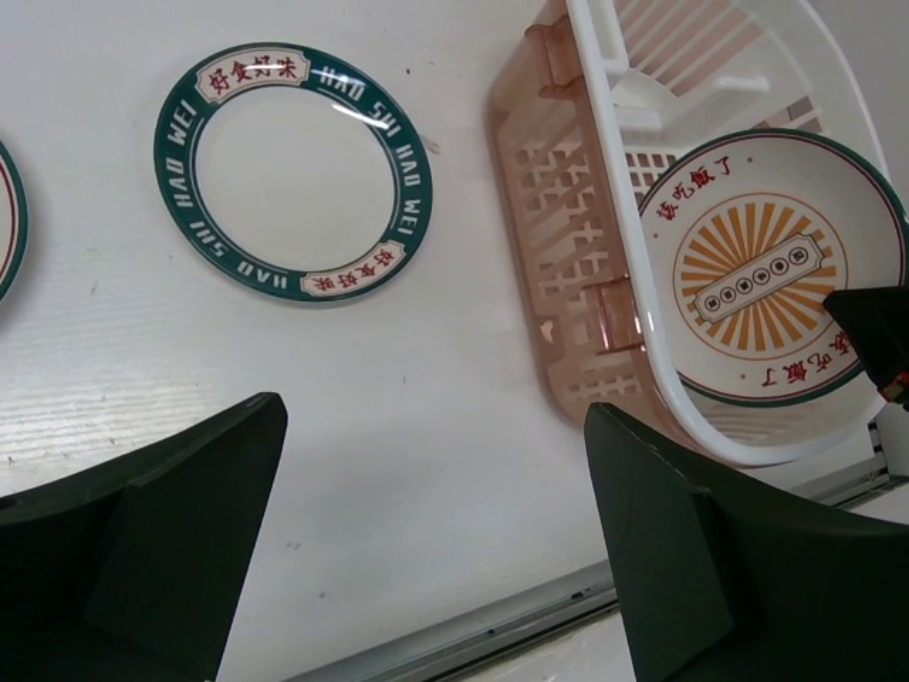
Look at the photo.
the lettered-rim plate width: 196 millimeters
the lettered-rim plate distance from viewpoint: 420 millimeters
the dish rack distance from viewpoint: 426 millimeters
